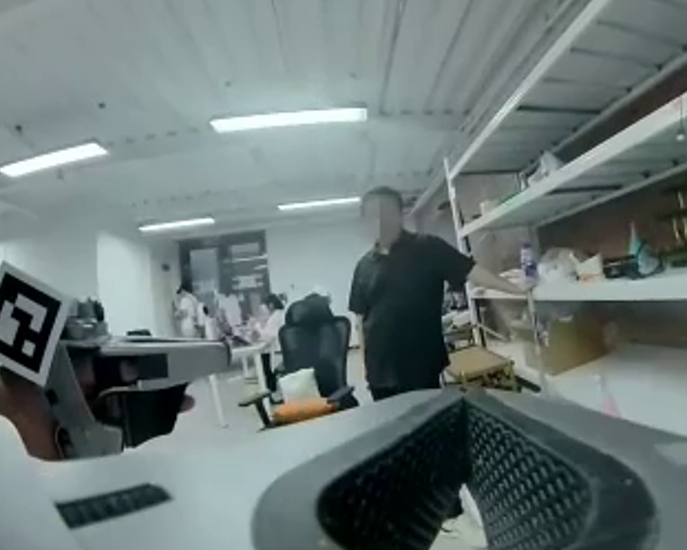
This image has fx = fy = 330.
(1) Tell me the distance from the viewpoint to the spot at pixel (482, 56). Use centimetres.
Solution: That's 222.2 centimetres.
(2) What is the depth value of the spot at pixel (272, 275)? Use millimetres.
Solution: The spot at pixel (272, 275) sits about 5758 millimetres away.
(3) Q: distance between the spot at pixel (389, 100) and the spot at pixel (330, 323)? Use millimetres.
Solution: It comes to 2180 millimetres.
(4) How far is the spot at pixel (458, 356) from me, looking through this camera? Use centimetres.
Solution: 187.9 centimetres.
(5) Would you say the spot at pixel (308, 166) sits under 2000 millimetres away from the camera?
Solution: No.
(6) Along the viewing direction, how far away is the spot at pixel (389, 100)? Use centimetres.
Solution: Close to 298.8 centimetres.
